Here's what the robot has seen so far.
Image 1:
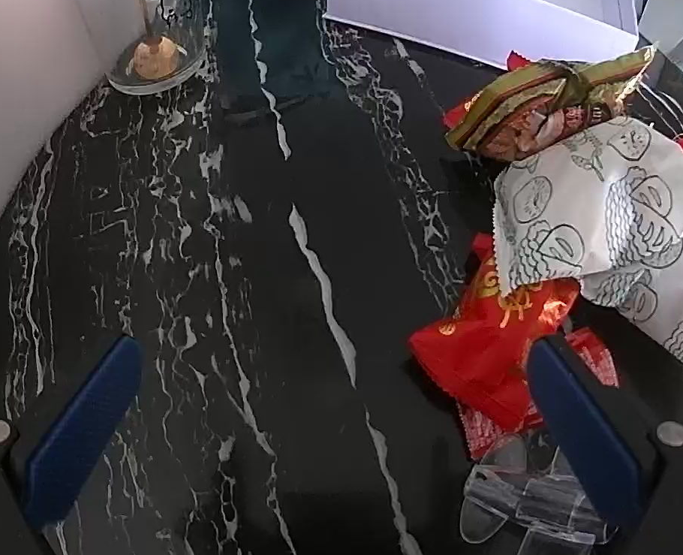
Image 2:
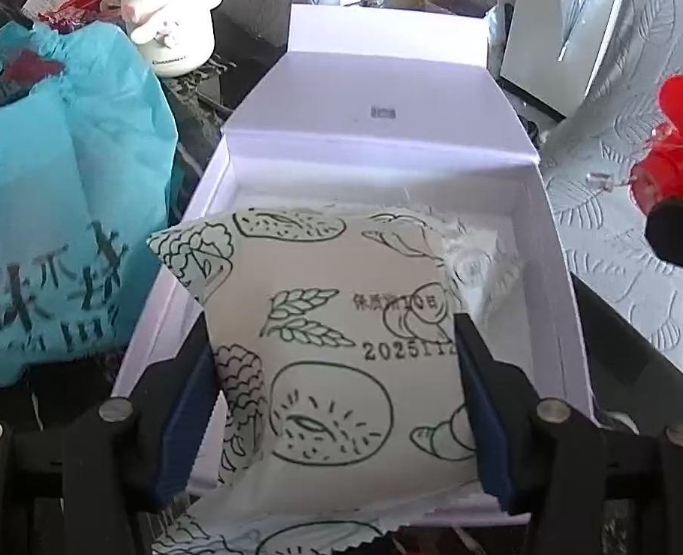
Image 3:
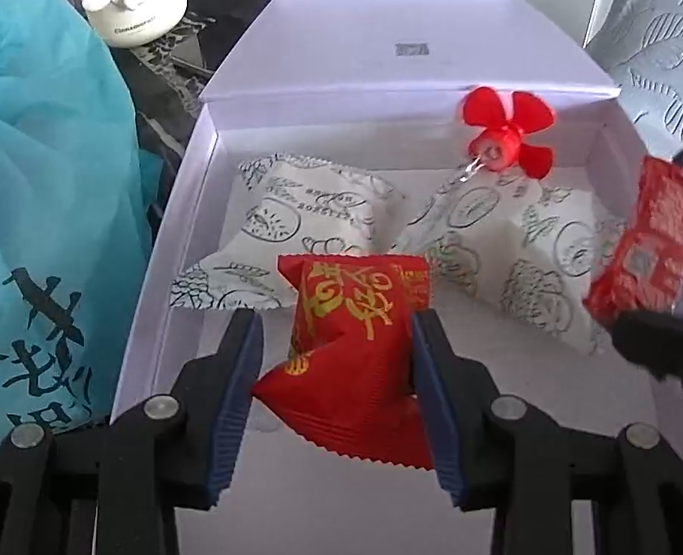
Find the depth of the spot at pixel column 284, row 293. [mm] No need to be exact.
179 millimeters

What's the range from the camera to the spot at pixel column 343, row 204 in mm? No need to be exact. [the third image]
192 millimeters

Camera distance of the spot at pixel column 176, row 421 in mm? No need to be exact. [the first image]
169 millimeters

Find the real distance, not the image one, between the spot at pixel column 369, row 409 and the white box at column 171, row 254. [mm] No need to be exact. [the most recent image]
114 millimeters

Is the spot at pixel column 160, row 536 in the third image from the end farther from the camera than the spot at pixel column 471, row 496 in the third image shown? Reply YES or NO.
YES

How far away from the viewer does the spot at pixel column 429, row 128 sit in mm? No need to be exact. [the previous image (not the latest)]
314 millimeters

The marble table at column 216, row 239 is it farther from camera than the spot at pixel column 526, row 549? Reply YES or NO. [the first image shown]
YES

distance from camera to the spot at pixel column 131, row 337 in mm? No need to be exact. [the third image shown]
153 millimeters

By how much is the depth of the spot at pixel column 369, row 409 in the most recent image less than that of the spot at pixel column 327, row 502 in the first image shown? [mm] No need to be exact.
44 millimeters

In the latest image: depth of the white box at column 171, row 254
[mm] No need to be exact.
184 millimeters

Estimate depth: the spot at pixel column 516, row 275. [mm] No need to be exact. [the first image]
161 millimeters

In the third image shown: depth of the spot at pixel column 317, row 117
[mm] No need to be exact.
224 millimeters

